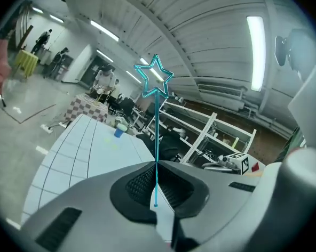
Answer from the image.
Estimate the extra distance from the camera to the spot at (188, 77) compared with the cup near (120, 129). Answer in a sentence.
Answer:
It's 1.94 m deeper.
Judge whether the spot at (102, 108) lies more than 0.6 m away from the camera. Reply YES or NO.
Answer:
YES
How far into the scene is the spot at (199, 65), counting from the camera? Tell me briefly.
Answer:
Estimated at 1.73 m.
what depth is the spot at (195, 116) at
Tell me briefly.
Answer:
Approximately 2.52 m.
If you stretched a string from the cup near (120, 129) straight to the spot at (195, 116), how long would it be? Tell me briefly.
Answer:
Approximately 2.51 m.
